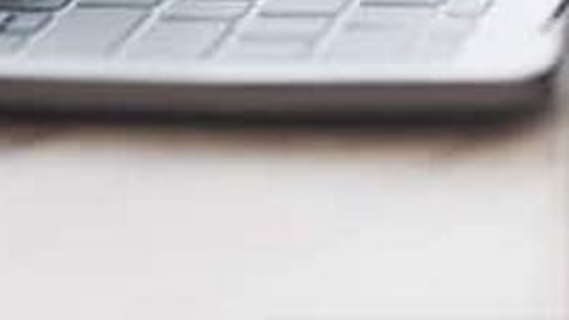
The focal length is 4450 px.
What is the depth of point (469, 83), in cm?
73.1
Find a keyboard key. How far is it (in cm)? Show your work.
Pixel: (87, 33)
Edge pixels: (31, 50), (142, 17)
Size in the image = √((142 − 31)² + (50 − 17)²) = 116 px
Physical size ≈ 2.0 cm
Depth = focal length × physical size ÷ size in the image = 4450 × 2.0 ÷ 116 = 76.7 cm
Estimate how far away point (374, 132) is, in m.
0.731
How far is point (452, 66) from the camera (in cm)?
73.7
